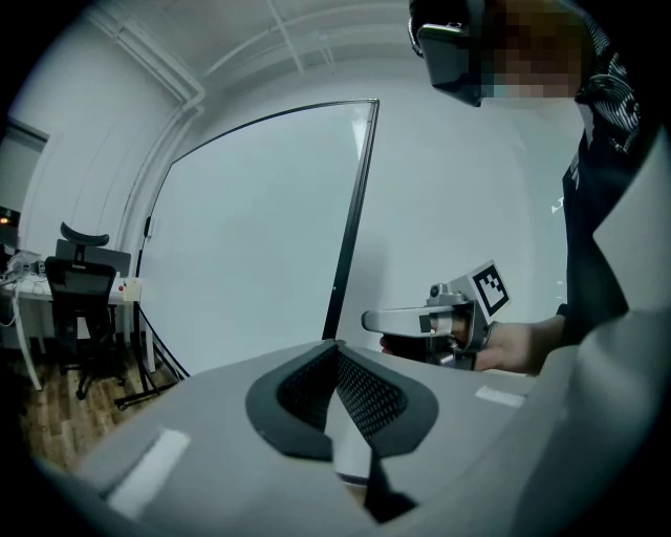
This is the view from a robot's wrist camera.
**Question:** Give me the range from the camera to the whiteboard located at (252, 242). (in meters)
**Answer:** ~0.337 m

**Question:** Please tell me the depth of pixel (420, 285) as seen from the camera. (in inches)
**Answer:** ~23.8 in

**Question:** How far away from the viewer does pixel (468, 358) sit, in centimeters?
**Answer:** ~15.6 cm

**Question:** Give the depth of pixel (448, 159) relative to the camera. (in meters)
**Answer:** ~0.635 m

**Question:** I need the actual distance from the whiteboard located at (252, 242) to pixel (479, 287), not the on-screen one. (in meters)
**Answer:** ~0.418 m

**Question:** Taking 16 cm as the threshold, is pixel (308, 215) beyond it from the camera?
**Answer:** Yes

